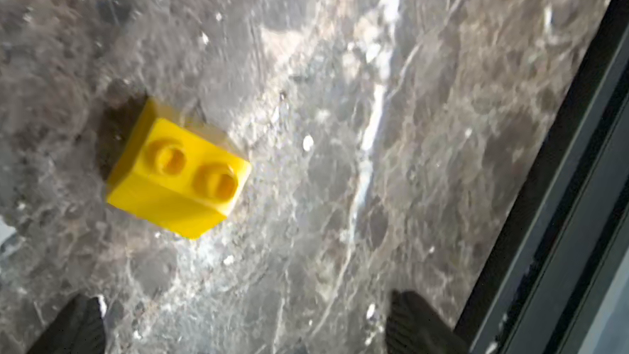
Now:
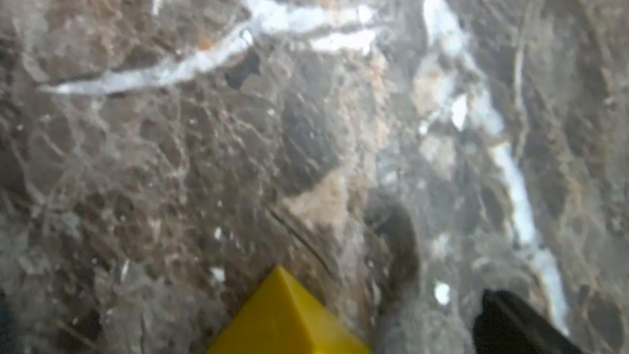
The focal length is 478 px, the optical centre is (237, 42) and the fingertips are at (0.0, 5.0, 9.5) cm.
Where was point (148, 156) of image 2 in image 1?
out of view
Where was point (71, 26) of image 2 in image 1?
out of view
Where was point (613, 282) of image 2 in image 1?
[393, 207]
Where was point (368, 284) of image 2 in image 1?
[274, 107]
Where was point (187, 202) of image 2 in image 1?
out of view
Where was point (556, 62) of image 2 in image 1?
[432, 65]
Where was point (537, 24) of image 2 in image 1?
[434, 38]
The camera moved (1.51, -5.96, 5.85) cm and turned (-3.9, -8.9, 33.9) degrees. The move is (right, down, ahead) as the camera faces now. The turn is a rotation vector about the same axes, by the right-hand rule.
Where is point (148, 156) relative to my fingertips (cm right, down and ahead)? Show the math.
In image 1: out of view, so can't triangulate
Estimated depth: about 10.1 cm
Right of the camera: about -1.9 cm
Down from the camera: about 2.2 cm
From the fingertips = (right, down, depth) - fingertips = (-1.9, 2.2, 10.1) - (0.0, 5.0, 9.5) = (-1.9, -2.8, 0.6) cm
Between the fingers? no
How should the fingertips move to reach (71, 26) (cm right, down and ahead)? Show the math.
In image 1: out of view, so can't triangulate
Estimated depth: about 9.8 cm
Right of the camera = (x - centre x) * depth / focal length = (71 - 237) * 9.8 / 478 = -3.4 cm
Down from the camera = (y - centre y) * depth / focal length = (26 - 42) * 9.8 / 478 = -0.3 cm
From the fingertips = (right, down, depth) - fingertips = (-3.4, -0.3, 9.8) - (0.0, 5.0, 9.5) = (-3.4, -5.3, 0.3) cm
Between the fingers? no
